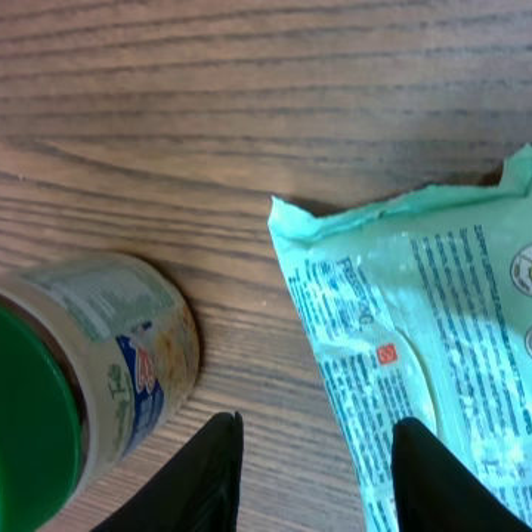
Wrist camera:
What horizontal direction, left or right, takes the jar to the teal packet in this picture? right
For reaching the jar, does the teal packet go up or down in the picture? down
